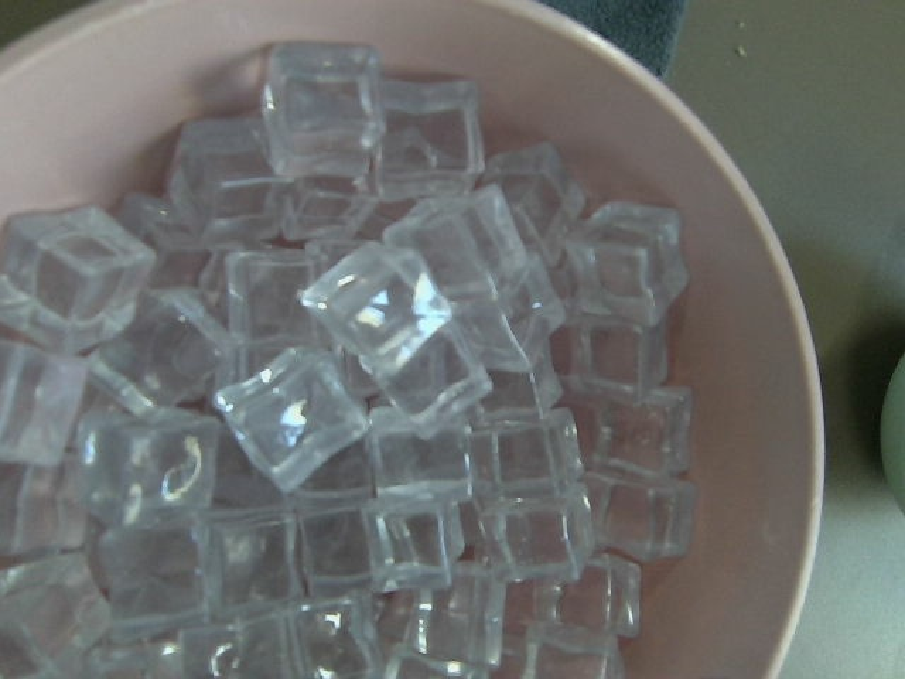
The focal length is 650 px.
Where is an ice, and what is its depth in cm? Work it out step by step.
Position in the image: (74, 269)
Edge pixels: (77, 208), (77, 351)
Apparent span = 351 - 208 = 143 px
Actual span ≈ 3.0 cm
Depth = focal length * actual span / apparent span = 650 * 3.0 / 143 = 13.6 cm
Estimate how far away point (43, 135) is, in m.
0.115
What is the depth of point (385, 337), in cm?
14.6
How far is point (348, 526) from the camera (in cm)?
16.3
